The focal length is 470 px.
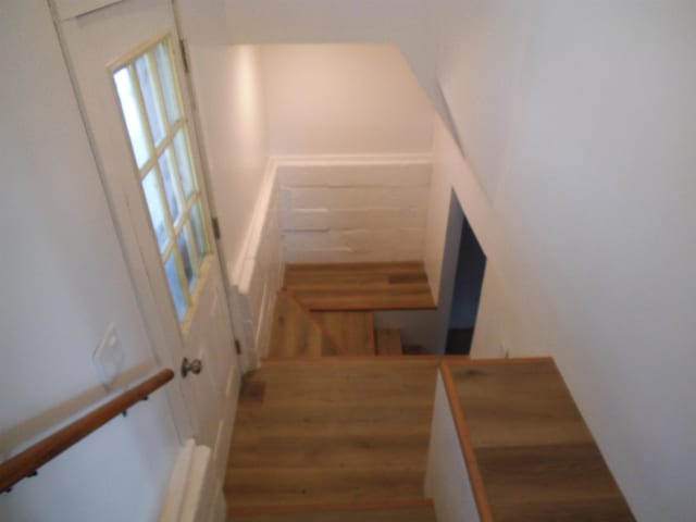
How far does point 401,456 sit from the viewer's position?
2623 mm

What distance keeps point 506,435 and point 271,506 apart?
1365 millimetres

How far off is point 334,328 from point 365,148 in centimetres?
178

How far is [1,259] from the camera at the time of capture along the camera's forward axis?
2.76 ft

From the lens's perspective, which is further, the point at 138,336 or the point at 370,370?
the point at 370,370

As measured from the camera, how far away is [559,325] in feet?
5.76

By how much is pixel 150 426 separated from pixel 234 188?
1701mm

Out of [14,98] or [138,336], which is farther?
[138,336]

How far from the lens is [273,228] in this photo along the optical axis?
4.35 meters

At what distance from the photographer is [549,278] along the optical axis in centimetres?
180

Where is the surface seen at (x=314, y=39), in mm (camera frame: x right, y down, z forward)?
(-199, -1326, 2828)

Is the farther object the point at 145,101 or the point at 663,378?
the point at 145,101

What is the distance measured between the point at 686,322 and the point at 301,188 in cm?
395

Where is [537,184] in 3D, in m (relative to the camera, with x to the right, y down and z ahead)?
(0.73, -0.29, 1.81)

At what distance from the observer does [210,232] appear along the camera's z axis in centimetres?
234

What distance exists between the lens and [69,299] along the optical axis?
104cm

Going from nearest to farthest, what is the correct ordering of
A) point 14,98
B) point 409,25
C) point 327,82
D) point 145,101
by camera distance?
point 14,98, point 145,101, point 409,25, point 327,82

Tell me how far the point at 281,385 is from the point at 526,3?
2.46 m

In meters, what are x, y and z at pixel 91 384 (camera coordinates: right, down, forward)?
(-0.61, 0.30, 1.13)

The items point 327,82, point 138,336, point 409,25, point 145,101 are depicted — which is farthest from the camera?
point 327,82

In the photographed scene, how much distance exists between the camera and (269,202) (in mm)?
4000

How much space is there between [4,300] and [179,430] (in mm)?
1079

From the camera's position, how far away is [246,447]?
2678mm
